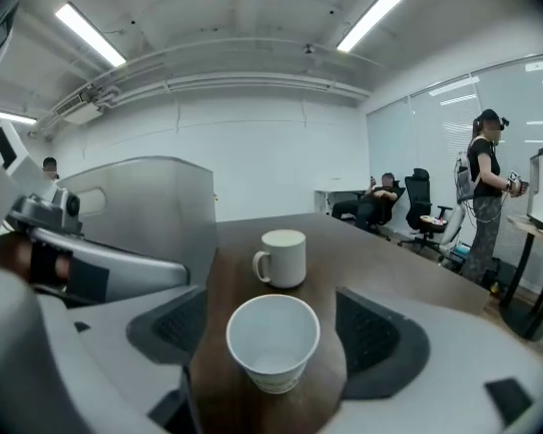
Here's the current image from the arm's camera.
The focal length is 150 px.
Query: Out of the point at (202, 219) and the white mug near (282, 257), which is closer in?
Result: the white mug near (282, 257)
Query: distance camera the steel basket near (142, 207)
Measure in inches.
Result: 5.8 in
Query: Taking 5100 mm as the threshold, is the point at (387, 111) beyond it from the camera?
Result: no
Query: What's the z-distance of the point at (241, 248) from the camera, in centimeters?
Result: 46.7 cm
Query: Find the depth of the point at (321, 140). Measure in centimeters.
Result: 280.7 cm
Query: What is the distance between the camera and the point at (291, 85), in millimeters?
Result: 2172 mm
